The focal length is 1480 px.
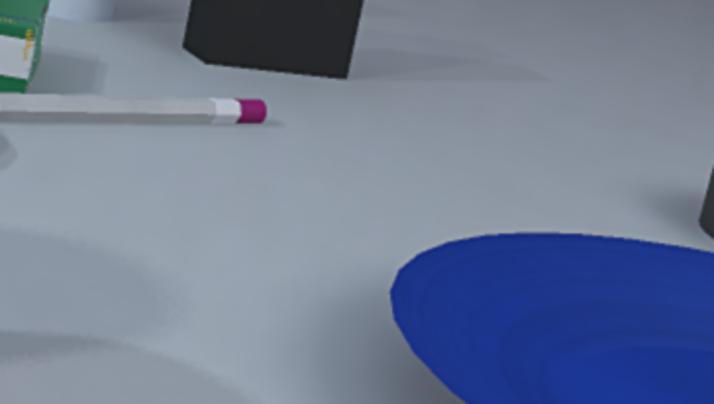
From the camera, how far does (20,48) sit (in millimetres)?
574

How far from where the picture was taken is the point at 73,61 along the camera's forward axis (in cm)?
66.8

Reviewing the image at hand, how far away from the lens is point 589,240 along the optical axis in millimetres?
475

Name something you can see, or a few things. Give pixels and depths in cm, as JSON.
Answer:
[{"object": "pencil", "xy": [108, 108], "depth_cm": 56.8}]

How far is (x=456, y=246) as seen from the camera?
43.5 centimetres

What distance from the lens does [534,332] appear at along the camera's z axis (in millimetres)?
415
